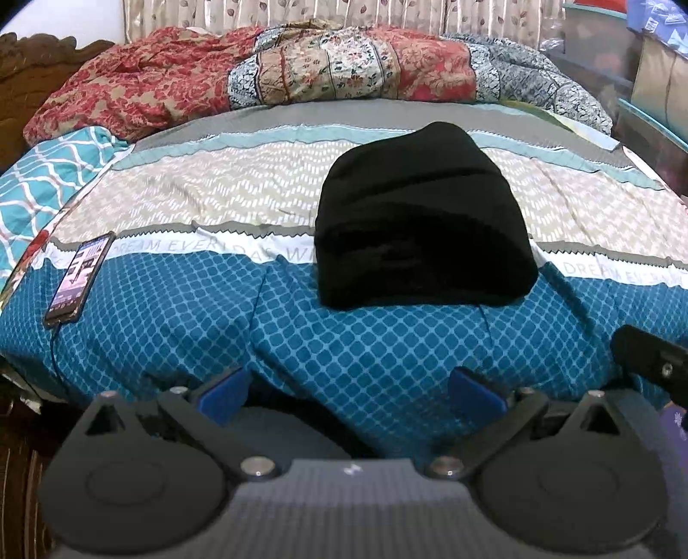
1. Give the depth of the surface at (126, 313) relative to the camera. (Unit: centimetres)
25 cm from the camera.
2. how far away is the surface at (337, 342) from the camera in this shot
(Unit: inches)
9 in or so.
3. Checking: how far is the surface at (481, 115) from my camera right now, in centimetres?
65 cm, roughly.
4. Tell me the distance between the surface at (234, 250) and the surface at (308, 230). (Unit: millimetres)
Around 82 mm.
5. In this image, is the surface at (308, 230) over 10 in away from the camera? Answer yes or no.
yes
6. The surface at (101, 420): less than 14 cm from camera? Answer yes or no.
yes
